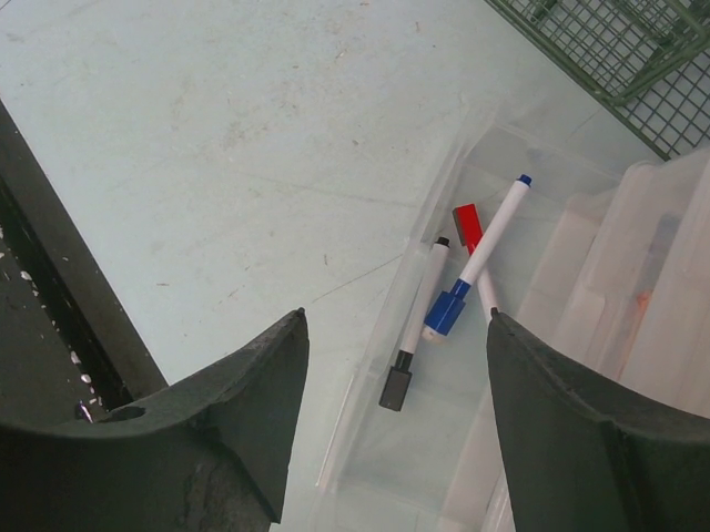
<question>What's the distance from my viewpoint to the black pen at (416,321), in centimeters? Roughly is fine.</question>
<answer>Roughly 28 cm</answer>
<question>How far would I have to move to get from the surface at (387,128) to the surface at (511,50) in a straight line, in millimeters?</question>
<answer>Roughly 103 mm</answer>
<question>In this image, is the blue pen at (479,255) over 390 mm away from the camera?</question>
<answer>No</answer>
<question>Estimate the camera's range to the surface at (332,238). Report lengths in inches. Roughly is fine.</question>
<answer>Roughly 12 in</answer>
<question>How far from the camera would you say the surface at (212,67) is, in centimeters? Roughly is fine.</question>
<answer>Roughly 30 cm</answer>
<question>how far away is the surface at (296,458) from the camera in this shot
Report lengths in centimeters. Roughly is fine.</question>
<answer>Roughly 28 cm</answer>
